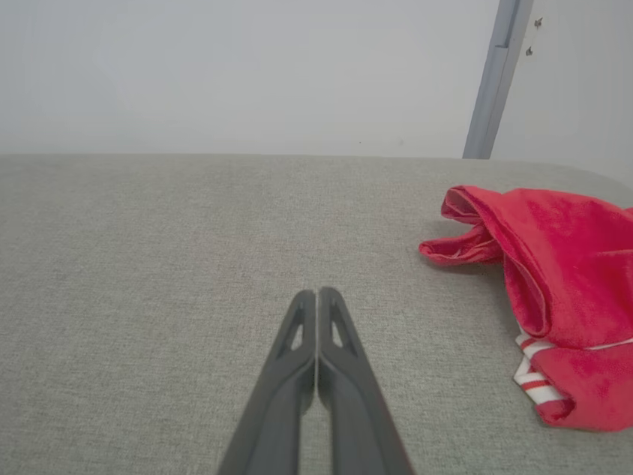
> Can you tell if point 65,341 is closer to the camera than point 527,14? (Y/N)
Y
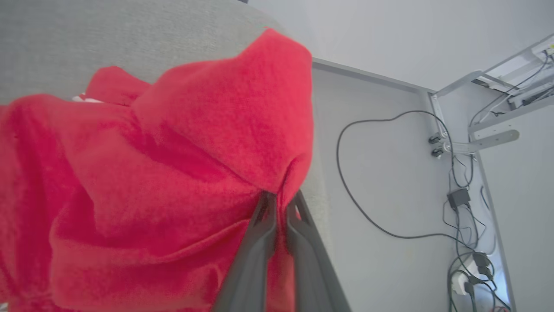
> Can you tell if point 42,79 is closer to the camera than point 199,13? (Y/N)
Y
